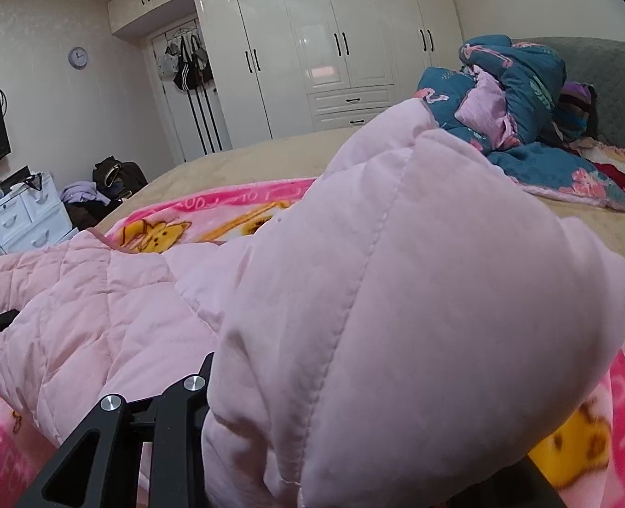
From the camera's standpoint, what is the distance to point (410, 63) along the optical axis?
2.01 meters

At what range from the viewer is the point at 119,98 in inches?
81.41

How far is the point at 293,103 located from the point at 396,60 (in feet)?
3.42

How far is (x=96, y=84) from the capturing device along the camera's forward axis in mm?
1700

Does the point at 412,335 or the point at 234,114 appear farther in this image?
the point at 234,114

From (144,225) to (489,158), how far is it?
3.025 ft

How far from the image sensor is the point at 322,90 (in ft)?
7.25

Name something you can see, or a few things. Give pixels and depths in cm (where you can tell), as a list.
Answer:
- jacket (409,326): 5.0 cm
- beige bed (248,156)

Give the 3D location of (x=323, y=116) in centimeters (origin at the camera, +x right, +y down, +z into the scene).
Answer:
(11.4, -124.0, 234.7)

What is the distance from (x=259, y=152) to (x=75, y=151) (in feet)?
5.61

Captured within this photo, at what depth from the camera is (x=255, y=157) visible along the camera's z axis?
1227 mm

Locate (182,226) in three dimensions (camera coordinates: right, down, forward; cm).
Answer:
(-29.6, -6.4, 59.8)

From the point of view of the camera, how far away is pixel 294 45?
6.473 feet

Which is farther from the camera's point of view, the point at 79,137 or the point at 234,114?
the point at 234,114

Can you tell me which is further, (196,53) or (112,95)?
(196,53)

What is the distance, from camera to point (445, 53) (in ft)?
6.23

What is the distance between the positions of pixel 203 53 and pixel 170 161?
4.650ft

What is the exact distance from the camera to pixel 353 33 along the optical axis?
1.89 metres
